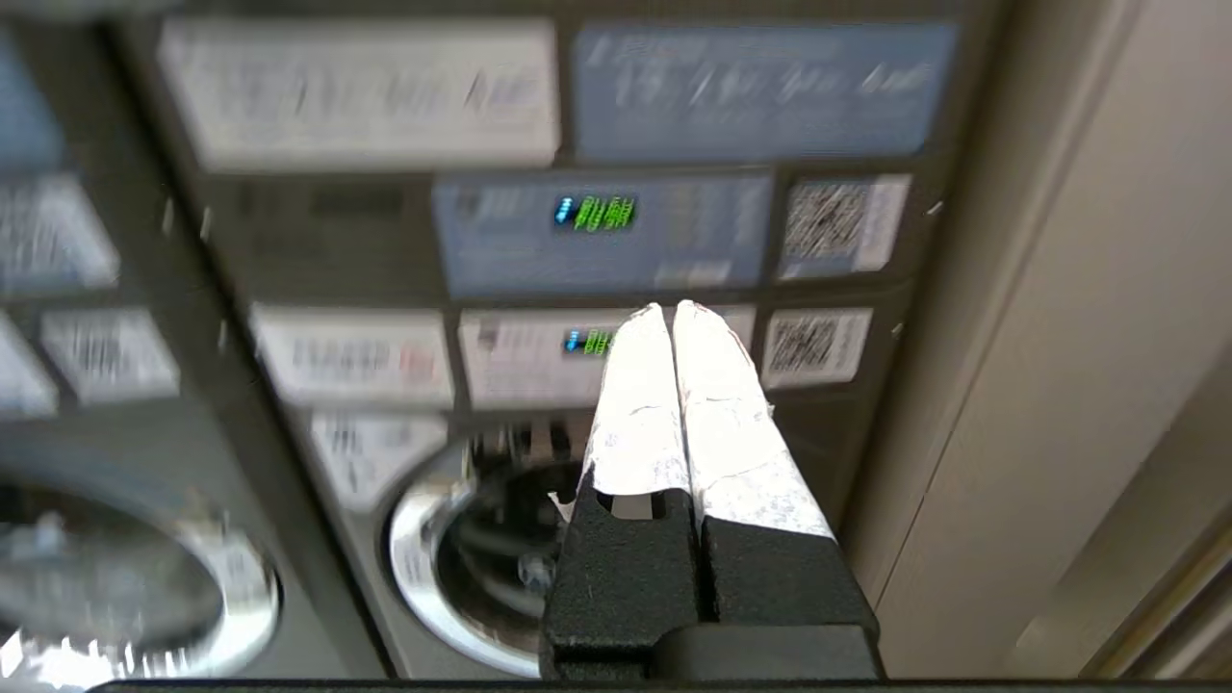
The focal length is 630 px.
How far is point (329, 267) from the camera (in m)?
0.553
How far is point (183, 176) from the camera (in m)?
0.533
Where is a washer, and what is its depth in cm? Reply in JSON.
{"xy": [177, 578], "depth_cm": 83.6}
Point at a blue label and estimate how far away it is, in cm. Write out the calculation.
Pixel: (716, 92)
Edge pixels: (575, 93), (941, 91)
Apparent size = √((941 - 575)² + (93 - 91)²) = 366 px
Physical size ≈ 28.7 cm
Depth = focal length · physical size / apparent size = 630 · 28.7 / 366 = 49.4 cm
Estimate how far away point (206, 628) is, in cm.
89.4
